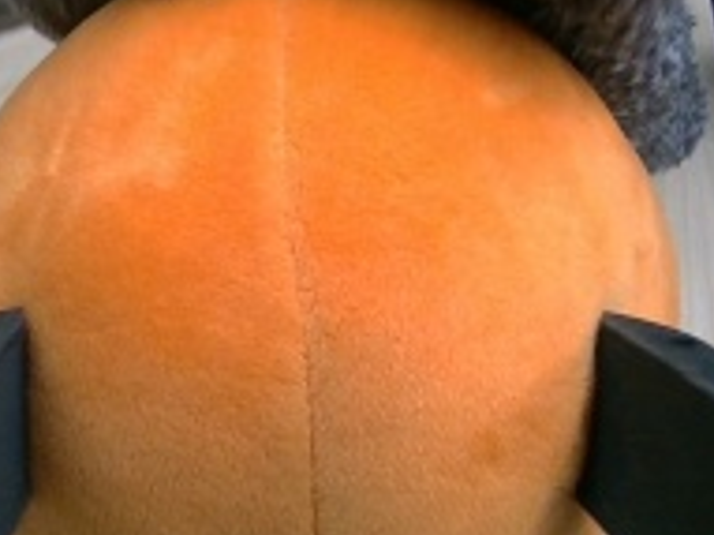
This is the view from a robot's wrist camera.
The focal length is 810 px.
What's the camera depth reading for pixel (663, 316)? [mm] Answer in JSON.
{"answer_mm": 104}
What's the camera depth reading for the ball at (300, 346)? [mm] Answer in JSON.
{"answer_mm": 75}
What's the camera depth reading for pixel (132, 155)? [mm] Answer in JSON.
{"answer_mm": 79}
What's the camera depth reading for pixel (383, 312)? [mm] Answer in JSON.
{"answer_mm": 77}
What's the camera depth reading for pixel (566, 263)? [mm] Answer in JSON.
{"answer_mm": 88}
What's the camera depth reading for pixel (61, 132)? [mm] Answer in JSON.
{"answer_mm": 83}
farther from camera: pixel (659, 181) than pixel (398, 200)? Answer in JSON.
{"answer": true}
